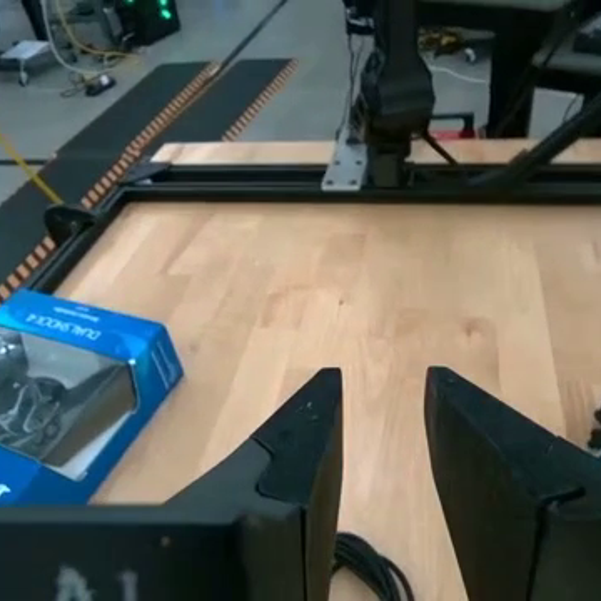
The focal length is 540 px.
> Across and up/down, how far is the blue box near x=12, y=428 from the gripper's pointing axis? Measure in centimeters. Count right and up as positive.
[-24.3, -16.3]
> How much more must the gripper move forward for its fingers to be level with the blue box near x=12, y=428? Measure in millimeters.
240
